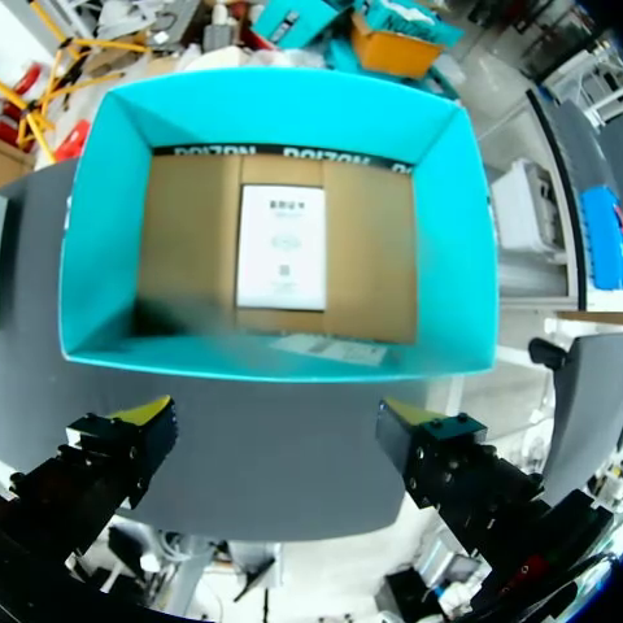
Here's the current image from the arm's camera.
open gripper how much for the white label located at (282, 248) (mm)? 110 mm
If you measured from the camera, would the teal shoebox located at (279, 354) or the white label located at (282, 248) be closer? the teal shoebox
